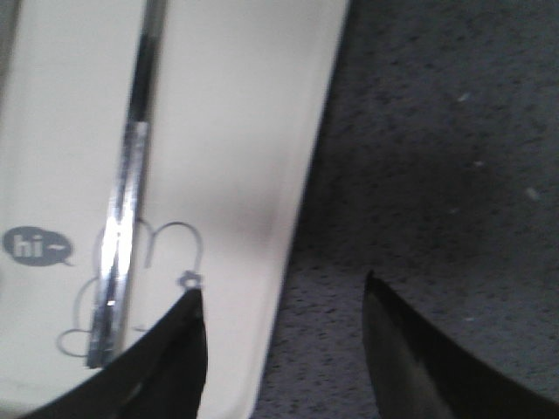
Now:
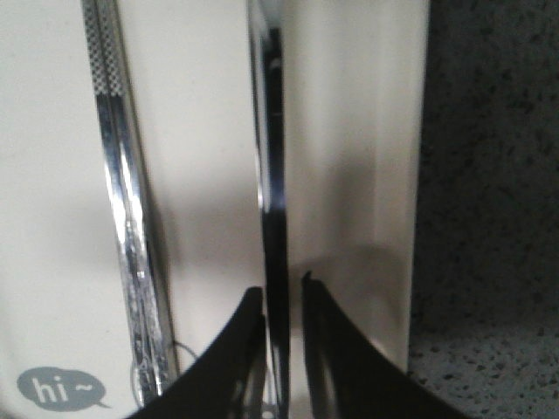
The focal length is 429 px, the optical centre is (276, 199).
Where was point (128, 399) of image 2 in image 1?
[89, 260]
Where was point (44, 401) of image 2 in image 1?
[19, 255]
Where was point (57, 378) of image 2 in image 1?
[37, 237]
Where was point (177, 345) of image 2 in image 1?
[140, 221]
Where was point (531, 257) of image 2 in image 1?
[374, 194]
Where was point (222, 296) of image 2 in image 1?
[181, 190]
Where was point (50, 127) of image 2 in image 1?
[91, 51]
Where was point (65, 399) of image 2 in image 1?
[38, 255]
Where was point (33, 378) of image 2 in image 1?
[17, 235]
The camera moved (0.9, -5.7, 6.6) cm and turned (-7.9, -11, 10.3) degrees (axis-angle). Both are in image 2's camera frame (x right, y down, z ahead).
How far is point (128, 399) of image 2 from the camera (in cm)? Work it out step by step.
In image 1: (89, 260)
Lens distortion: small
Without the rotation = (89, 260) rotated by (7.9, 11, -10.3) degrees = (190, 222)
Disparity in y = 222 − 399 = -177 px
Pixels from centre = 222 − 199 = 23 px
Depth = (focal length × move down − pixels from centre × move ahead) ÷ disparity = (429 × (-5.7) − 23 × 6.6) ÷ (-177) = (-2445.3 − 151.8) ÷ (-177) = -2597.1 ÷ (-177) = 14.7 cm
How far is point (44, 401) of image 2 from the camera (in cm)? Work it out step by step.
In image 1: (19, 255)
Lens distortion: small
Without the rotation = (19, 255) rotated by (7.9, 11, -10.3) degrees = (130, 227)
Disparity in y = 227 − 401 = -174 px
Pixels from centre = 227 − 199 = 28 px
Depth = (focal length × move down − pixels from centre × move ahead) ÷ disparity = (429 × (-5.7) − 28 × 6.6) ÷ (-174) = (-2445.3 − 184.8) ÷ (-174) = -2630.1 ÷ (-174) = 15.1 cm
